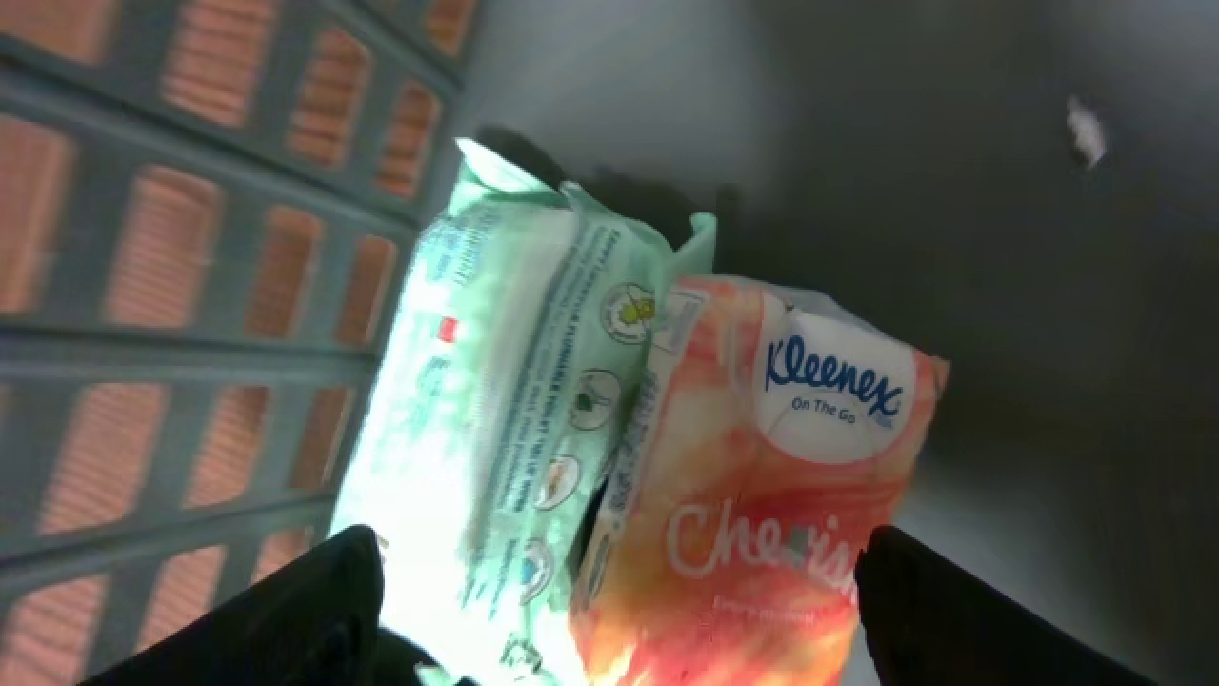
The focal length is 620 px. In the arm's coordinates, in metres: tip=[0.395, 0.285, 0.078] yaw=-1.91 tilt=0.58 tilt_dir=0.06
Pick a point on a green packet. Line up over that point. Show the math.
Green packet: pixel (539, 277)
Spot straight below the gripper: (620, 548)
Offset right in the picture ≈ -0.020 m
Offset up in the picture ≈ 0.049 m
Picture right, in the arm's axes = (cos(yaw), sin(yaw)) = (cos(-1.91), sin(-1.91)) = (-0.333, -0.943)
Picture up, in the arm's axes = (-sin(yaw), cos(yaw)) = (0.943, -0.333)
Move = offset right × picture right + offset up × picture up = -0.020 × (-0.333, -0.943) + 0.049 × (0.943, -0.333) = (0.053, 0.003) m
New position = tip + move = (0.395, 0.285) + (0.053, 0.003) = (0.448, 0.288) m
Distance to move = √(0.053² + 0.003²) = 0.053 m
Lined up to begin with (within 0.02 m)? 0.053 ≥ 0.02, so no
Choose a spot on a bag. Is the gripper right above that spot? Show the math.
Bag: pixel (785, 408)
Spot straight below the gripper: (620, 548)
Offset right in the picture ≈ 0.027 m
Offset up in the picture ≈ 0.025 m
Picture right, in the arm's axes = (cos(yaw), sin(yaw)) = (cos(-1.91), sin(-1.91)) = (-0.333, -0.943)
Picture up, in the arm's axes = (-sin(yaw), cos(yaw)) = (0.943, -0.333)
Move = offset right × picture right + offset up × picture up = 0.027 × (-0.333, -0.943) + 0.025 × (0.943, -0.333) = (0.015, -0.034) m
New position = tip + move = (0.395, 0.285) + (0.015, -0.034) = (0.410, 0.251) m
Distance to move = √(0.015² + (-0.034)²) = 0.037 m
Lined up (within 0.02 m)? 0.037 ≥ 0.02, so no
